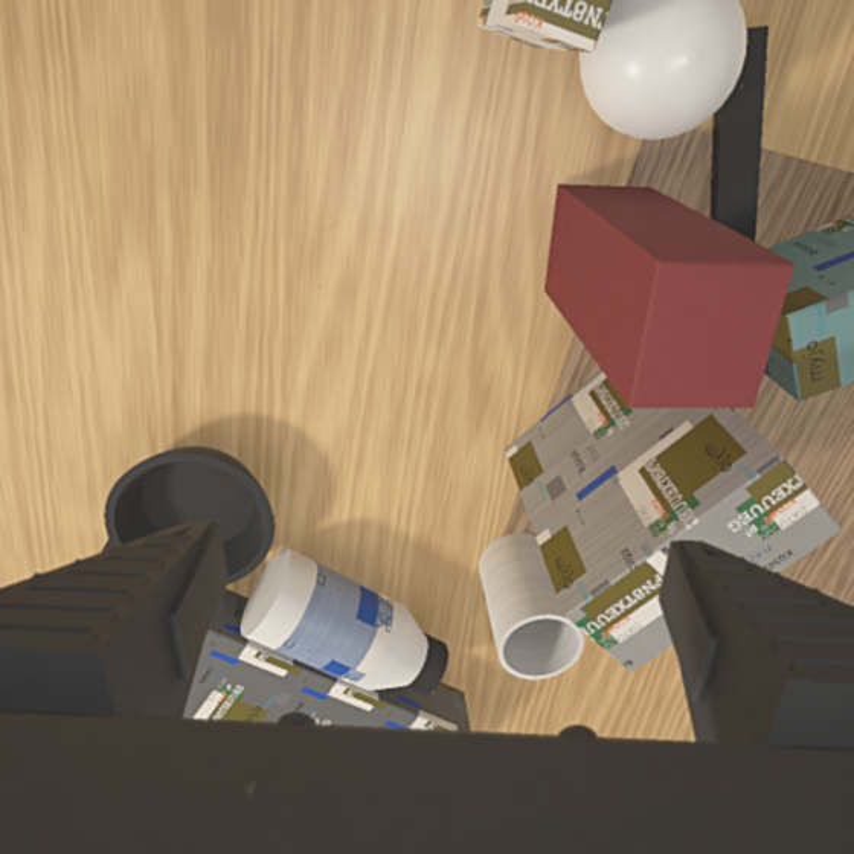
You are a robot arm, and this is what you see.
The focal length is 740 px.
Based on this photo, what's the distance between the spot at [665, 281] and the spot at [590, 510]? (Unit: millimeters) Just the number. 106
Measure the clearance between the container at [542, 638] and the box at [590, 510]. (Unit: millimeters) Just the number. 25
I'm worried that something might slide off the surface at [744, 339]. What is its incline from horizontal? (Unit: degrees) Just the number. 0
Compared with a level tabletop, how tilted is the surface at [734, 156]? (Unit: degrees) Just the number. 0
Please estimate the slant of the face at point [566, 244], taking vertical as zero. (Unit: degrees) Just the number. 0
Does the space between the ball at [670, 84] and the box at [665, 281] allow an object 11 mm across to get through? Yes.
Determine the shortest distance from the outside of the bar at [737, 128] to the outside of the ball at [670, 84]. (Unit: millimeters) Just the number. 8
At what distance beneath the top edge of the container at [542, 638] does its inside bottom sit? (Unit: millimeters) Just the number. 58
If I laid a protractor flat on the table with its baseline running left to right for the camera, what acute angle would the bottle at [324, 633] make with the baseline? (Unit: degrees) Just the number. 36
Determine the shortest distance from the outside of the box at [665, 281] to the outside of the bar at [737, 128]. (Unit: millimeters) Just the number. 25
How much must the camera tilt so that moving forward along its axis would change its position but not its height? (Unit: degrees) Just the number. 61
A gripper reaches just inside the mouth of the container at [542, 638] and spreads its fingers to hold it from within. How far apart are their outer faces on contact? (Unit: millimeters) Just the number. 35
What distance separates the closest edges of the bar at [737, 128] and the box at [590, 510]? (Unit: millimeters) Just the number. 41
